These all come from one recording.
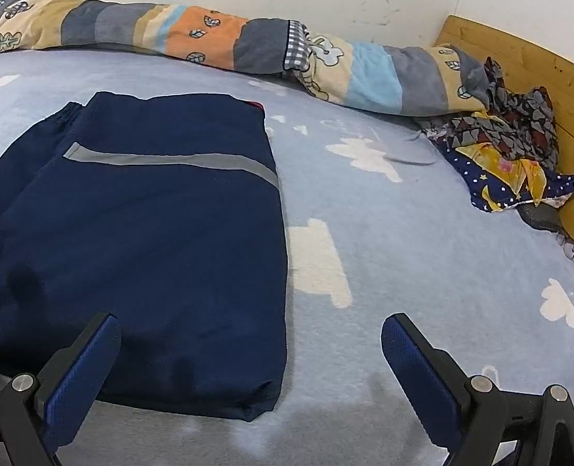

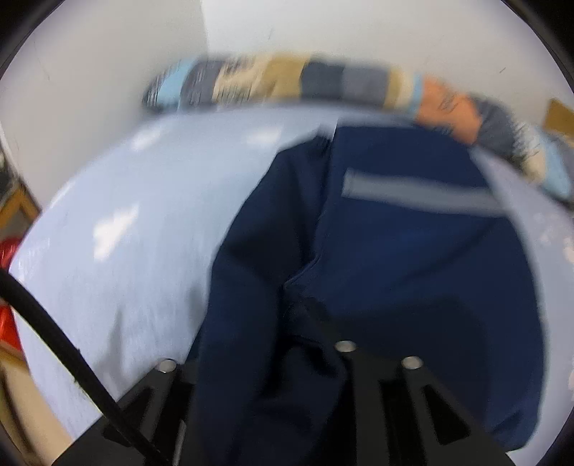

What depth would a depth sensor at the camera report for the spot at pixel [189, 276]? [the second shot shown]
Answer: 0.18 meters
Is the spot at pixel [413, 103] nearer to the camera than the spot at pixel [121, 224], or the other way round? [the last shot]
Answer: the spot at pixel [121, 224]
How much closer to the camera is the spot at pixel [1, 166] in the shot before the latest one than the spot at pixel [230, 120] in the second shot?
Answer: 0.26 meters
